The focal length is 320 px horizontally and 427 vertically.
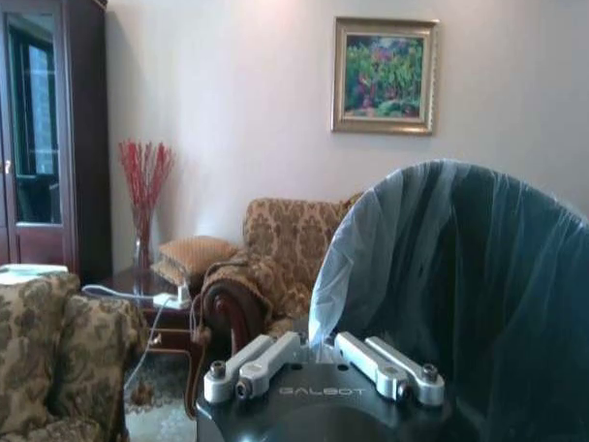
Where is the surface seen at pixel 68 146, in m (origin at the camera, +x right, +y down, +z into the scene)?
(-1.541, -0.378, 2.131)

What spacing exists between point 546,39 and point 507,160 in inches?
29.27

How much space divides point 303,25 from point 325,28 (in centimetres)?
17.5

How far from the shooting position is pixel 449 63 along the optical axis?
2440mm

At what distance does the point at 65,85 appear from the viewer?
2104 mm

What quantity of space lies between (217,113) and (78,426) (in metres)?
1.882

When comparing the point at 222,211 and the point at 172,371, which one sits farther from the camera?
the point at 222,211

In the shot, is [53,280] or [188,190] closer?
[53,280]

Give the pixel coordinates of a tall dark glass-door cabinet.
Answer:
[36,134]

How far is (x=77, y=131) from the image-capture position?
7.123 ft

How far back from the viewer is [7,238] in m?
2.188

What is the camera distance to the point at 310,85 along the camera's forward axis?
8.138 ft

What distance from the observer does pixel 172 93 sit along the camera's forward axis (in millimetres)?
2512

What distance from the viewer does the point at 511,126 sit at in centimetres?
245.6

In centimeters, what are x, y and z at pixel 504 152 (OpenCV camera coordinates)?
(166.0, -40.7, 246.9)

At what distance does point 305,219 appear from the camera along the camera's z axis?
7.351 ft

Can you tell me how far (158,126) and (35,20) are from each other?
87.1 cm
